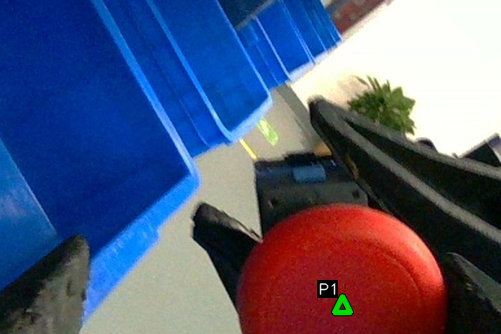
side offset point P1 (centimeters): 1.4 to the right
